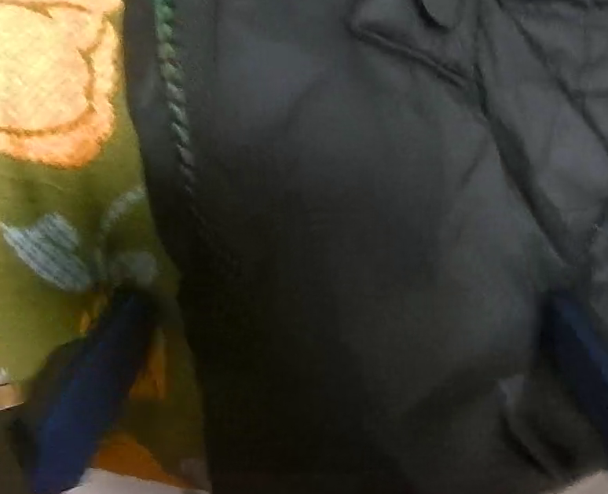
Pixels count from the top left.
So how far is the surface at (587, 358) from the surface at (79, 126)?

Around 10 centimetres

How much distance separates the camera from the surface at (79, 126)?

Around 9 centimetres

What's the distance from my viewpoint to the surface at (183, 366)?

Around 10 centimetres

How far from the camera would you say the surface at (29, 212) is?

Around 8 centimetres

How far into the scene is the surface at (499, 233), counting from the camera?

Around 8 centimetres

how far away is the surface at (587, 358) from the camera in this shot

Around 8 centimetres

